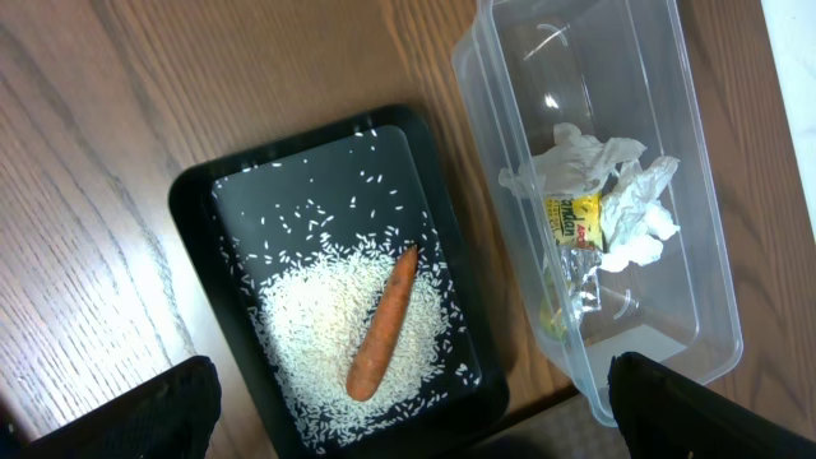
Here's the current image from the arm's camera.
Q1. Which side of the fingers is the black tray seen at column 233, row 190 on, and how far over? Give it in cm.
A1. left 13.6

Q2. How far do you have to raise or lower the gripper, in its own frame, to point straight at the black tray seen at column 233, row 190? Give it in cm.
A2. down 4.0

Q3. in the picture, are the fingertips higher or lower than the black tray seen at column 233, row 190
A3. lower

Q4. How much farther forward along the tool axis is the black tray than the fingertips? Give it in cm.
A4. 22.7

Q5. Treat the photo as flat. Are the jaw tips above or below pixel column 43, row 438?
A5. above

